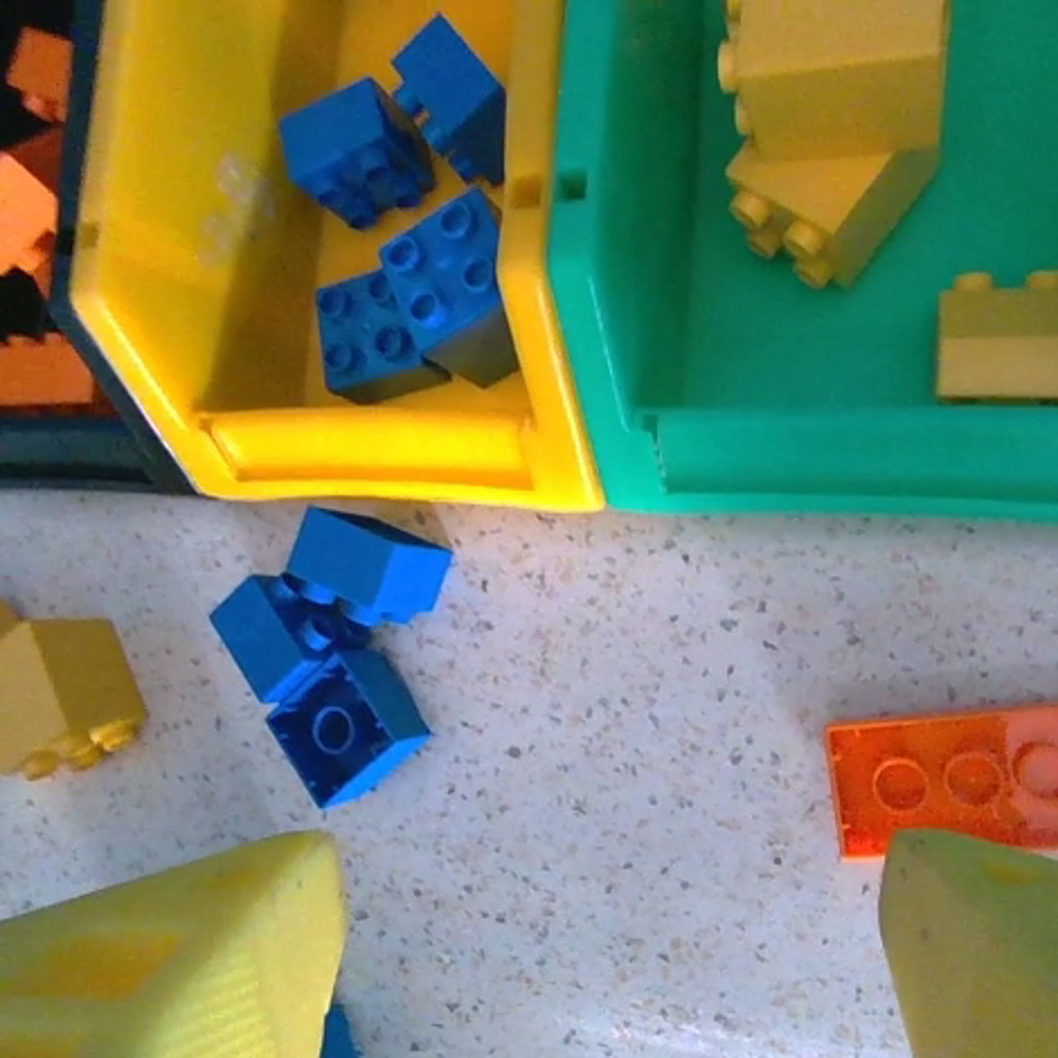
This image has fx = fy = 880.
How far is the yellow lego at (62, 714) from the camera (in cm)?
29.0
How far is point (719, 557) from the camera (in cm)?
23.5
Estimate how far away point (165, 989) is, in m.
0.061
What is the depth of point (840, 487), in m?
0.190
